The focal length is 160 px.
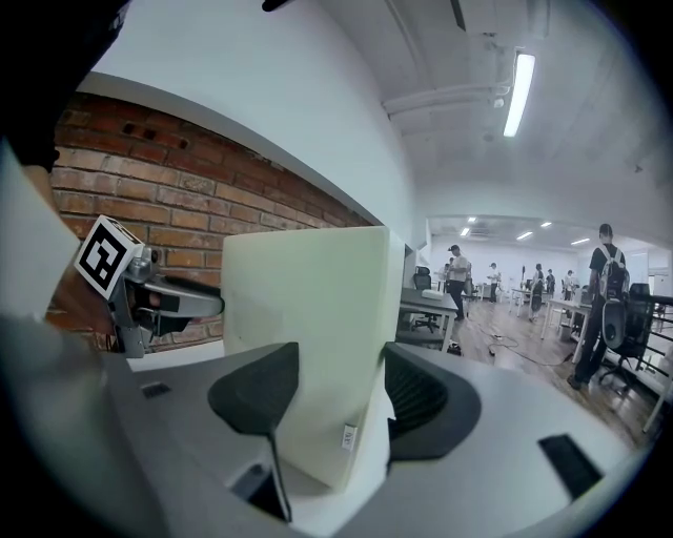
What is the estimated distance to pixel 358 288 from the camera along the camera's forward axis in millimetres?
90

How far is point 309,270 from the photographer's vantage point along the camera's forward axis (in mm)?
101

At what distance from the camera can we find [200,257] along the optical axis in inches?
15.98

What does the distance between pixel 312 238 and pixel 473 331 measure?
3621 mm

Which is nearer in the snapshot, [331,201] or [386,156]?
[331,201]

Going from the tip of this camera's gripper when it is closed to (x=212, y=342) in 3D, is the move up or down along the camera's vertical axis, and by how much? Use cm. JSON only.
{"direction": "down", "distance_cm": 20.6}

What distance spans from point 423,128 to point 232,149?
255.1 centimetres

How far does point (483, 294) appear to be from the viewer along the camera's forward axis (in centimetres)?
372.8

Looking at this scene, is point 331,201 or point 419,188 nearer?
point 331,201

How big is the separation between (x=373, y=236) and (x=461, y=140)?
3167 mm

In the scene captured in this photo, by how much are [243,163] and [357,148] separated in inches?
27.82

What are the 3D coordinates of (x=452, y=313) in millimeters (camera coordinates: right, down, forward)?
(1003, 411, 1203)

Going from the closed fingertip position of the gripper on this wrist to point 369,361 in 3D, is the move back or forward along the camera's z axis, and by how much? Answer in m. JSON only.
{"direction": "back", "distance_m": 0.022}

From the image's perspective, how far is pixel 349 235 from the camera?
9.5cm

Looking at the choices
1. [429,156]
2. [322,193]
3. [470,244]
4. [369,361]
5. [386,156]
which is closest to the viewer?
[369,361]

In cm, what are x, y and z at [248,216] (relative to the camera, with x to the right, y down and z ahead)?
(-33.3, -18.6, 53.0)

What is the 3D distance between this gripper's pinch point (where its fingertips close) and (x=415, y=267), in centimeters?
297.6

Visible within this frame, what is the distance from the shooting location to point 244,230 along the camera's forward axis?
52.4 cm

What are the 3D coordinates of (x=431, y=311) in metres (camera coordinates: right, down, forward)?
(0.837, 0.401, 1.294)

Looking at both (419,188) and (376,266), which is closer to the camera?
(376,266)

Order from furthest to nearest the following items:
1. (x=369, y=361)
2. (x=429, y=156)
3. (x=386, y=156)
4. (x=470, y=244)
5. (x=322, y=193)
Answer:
(x=470, y=244) → (x=429, y=156) → (x=386, y=156) → (x=322, y=193) → (x=369, y=361)

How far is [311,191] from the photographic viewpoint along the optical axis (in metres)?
0.777

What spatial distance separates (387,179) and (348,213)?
646mm

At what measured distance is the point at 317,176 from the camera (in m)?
0.642

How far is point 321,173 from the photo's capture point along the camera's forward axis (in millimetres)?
628

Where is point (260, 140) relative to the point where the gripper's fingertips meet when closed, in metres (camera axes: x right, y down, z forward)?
(-0.247, -0.465, 0.298)

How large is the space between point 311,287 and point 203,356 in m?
0.521
